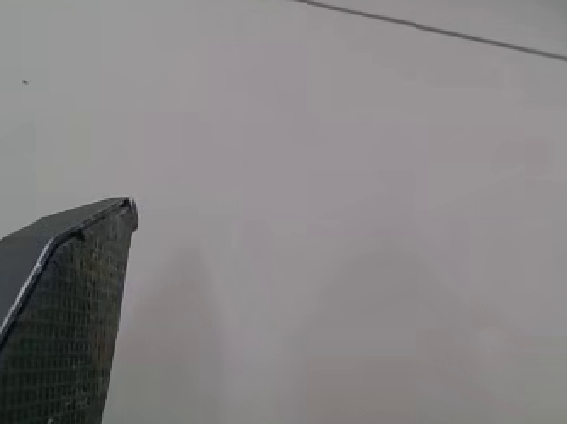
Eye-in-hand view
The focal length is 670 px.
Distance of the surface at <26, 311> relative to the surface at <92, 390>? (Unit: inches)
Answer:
0.7
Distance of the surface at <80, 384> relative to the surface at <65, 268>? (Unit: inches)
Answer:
0.5
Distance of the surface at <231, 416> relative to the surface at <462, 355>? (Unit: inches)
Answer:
1.7
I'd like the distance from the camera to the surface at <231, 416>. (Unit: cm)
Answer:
10.5
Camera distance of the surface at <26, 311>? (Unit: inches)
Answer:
2.6
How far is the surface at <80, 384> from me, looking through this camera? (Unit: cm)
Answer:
7.7
